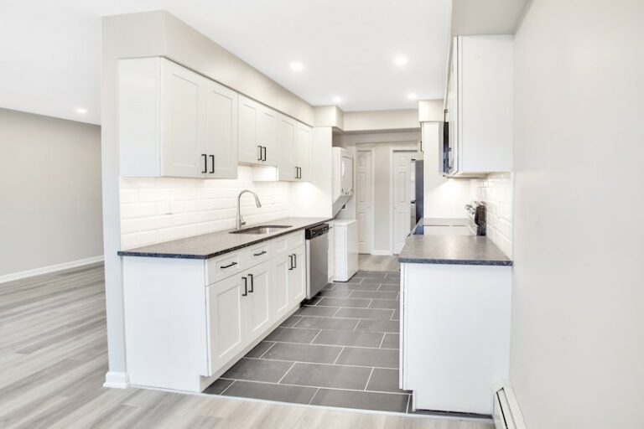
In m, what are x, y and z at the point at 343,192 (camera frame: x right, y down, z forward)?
(0.30, -0.32, 6.40)

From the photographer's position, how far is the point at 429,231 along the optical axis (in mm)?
4105

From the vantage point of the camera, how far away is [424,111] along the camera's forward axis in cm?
584

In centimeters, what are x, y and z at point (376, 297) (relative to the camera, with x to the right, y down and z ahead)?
(64, 97, 521)

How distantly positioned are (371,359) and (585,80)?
2591 mm

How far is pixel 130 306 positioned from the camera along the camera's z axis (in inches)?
113

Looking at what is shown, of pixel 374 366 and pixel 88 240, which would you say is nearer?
pixel 374 366

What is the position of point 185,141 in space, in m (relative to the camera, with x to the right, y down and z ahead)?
(-0.94, -0.50, 3.10)

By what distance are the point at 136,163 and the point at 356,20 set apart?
68.6 inches

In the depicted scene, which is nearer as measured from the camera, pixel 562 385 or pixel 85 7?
pixel 562 385

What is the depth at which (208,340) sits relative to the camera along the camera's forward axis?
2.77 metres

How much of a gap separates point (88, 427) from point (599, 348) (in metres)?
2.47

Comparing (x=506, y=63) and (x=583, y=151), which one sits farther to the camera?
(x=506, y=63)

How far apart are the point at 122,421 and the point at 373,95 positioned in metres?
4.33

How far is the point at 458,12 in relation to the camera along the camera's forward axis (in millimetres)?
2115

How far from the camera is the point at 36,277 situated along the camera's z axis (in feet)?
21.3

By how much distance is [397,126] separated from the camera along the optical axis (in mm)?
6566

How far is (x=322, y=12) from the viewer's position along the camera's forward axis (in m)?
2.92

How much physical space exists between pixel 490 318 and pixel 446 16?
77.6 inches

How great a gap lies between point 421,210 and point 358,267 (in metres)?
1.36

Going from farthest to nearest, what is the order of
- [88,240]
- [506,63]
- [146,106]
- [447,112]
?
[88,240]
[447,112]
[146,106]
[506,63]

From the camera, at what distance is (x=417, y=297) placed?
97.5 inches

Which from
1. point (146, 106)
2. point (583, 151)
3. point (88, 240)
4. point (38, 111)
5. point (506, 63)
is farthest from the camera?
point (88, 240)
